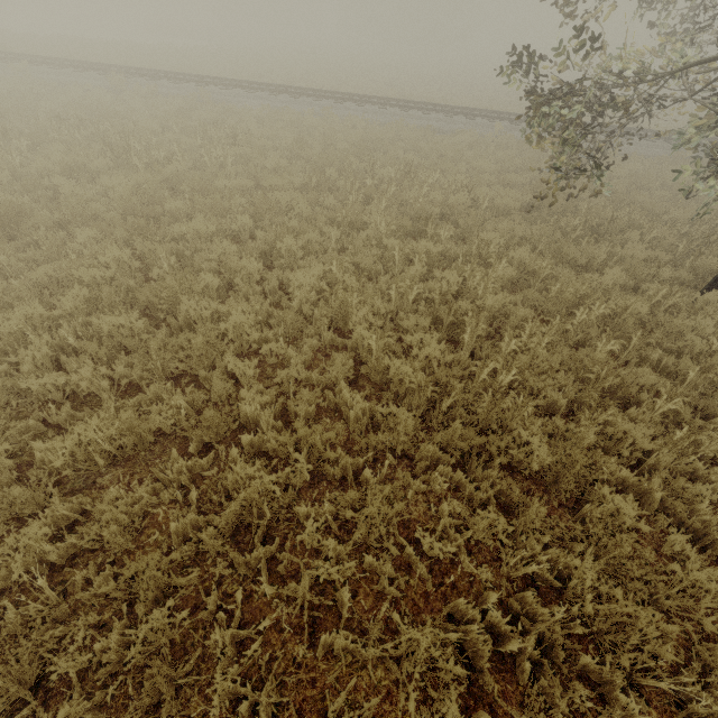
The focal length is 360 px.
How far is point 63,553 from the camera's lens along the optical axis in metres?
3.30

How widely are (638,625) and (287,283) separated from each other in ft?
21.6

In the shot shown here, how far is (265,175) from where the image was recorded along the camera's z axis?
1020 cm

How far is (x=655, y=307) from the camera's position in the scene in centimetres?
696

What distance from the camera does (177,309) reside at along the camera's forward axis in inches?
221

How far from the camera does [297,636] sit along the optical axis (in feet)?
10.1

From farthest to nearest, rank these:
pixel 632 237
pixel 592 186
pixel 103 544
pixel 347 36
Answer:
pixel 347 36, pixel 592 186, pixel 632 237, pixel 103 544

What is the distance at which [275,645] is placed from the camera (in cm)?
302

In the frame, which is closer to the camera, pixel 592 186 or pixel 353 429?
pixel 353 429

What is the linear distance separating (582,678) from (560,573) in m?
0.77

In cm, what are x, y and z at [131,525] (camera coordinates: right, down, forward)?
(-216, 158, 341)

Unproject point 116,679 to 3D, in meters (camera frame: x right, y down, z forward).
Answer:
(-1.89, 2.49, 2.79)

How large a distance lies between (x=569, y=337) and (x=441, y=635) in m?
4.94

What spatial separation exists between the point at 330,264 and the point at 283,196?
2.69m

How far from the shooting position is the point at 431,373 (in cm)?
504

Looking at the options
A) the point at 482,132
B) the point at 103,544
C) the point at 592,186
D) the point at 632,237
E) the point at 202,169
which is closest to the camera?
the point at 103,544

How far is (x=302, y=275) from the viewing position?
248 inches

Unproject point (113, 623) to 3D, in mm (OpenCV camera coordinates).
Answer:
(-1902, 2050, 2785)

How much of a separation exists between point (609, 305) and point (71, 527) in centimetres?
802

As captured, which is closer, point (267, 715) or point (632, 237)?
point (267, 715)

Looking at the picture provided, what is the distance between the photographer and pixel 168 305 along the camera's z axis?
5609 millimetres

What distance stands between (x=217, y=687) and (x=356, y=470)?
2.19 m

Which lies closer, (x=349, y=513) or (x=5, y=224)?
(x=349, y=513)
